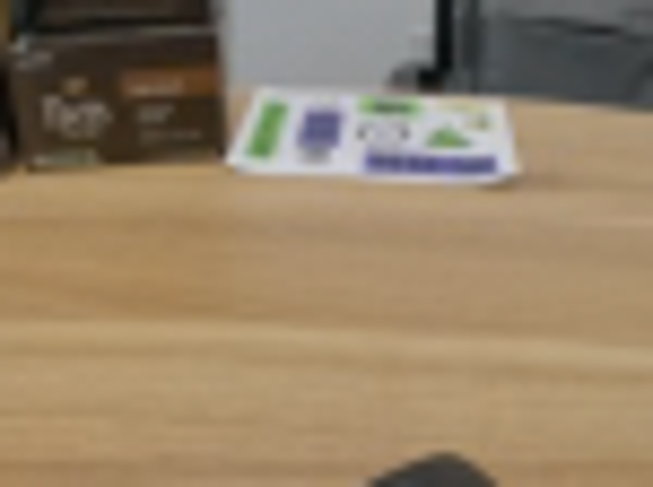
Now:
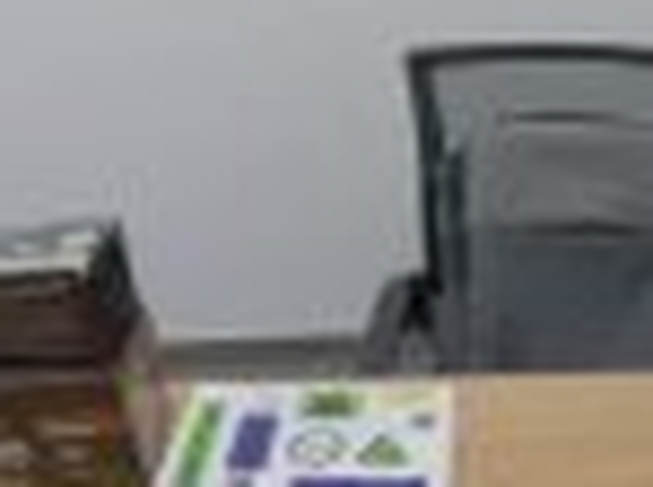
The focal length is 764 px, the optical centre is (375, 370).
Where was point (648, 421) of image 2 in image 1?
out of view
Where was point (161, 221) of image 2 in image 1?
hidden
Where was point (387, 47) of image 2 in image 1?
out of view
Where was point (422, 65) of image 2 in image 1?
out of view
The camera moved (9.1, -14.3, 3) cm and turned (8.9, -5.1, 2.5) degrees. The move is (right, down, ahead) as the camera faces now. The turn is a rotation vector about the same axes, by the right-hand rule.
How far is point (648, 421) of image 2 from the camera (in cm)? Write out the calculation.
Same point in image 1: out of view, so can't triangulate
Estimated depth ≈ 53.5 cm
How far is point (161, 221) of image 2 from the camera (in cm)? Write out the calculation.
Same point in image 1: hidden, so can't triangulate
Estimated depth ≈ 172.0 cm
